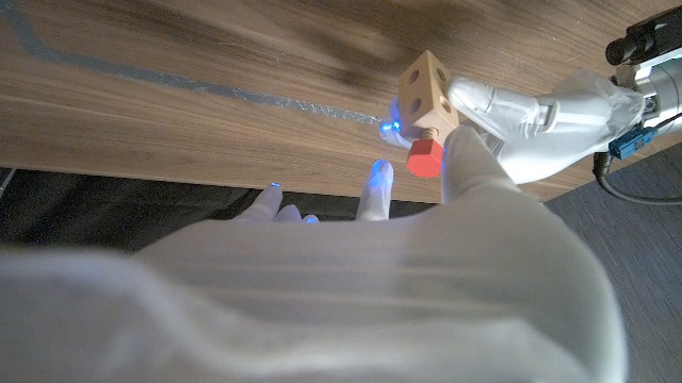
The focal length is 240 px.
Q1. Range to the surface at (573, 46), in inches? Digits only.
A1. 13.1

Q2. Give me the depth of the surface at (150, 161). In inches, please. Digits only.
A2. 16.7

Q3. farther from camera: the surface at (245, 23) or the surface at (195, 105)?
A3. surface at (195, 105)

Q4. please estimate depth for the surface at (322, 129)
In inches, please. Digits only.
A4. 16.1

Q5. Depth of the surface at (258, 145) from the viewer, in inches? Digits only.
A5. 16.7

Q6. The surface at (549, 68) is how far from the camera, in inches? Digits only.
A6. 14.1

